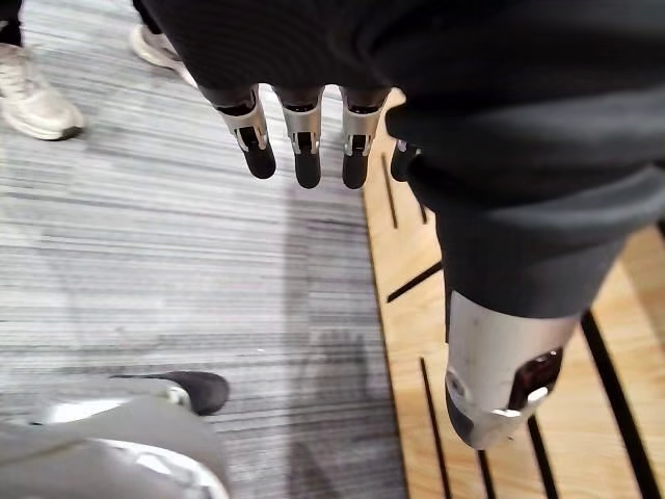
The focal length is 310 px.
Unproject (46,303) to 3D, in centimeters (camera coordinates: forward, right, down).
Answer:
(52.5, -49.3, 7.3)

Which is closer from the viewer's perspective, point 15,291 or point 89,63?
point 15,291

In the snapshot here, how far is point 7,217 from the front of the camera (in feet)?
1.81

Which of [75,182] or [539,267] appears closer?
[539,267]

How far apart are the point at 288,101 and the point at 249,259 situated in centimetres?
56.8

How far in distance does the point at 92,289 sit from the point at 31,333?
10.4 cm

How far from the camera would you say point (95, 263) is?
0.57m

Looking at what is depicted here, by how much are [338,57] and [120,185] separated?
721 millimetres

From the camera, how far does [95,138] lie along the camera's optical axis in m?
0.65

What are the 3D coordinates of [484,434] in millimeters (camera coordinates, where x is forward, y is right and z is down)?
(98, 45, 54)

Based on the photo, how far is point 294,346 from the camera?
2.096 feet

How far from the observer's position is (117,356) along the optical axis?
53.9 centimetres

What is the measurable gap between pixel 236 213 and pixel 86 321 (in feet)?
1.08

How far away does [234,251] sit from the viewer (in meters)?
0.67

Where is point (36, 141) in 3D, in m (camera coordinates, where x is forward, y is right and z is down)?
(0.618, -0.602, -0.232)

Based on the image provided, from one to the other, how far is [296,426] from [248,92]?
0.61m

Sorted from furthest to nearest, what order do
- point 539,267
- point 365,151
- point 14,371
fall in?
point 14,371
point 365,151
point 539,267

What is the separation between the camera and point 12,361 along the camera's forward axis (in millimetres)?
484

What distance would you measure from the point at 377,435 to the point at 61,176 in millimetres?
807

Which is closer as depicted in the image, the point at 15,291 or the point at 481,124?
the point at 481,124

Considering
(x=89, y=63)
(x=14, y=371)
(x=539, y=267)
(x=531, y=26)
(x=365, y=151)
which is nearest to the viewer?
(x=531, y=26)

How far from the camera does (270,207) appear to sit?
724mm

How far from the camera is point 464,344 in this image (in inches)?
3.25
